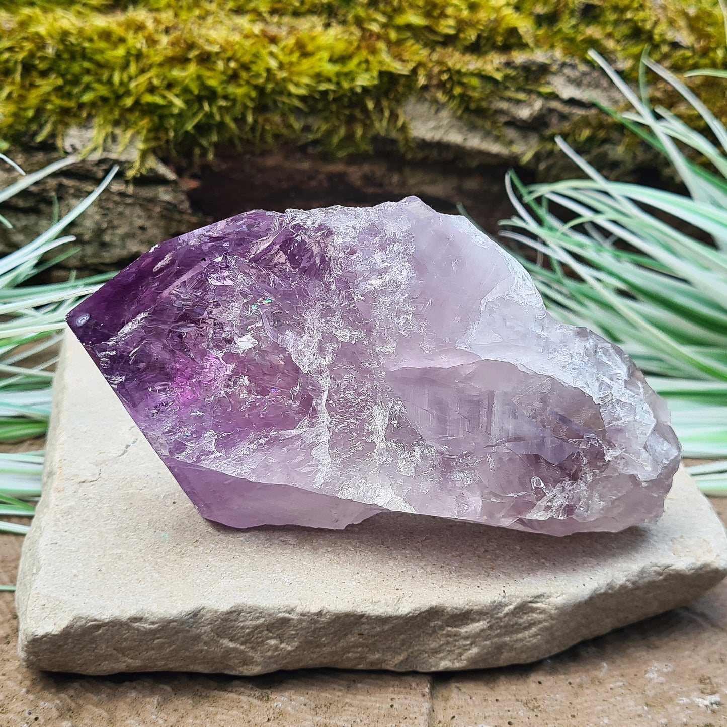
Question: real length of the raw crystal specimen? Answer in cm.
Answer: 12.0 cm

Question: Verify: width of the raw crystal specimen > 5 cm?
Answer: yep

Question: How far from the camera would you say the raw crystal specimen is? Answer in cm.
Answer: 20.2 cm

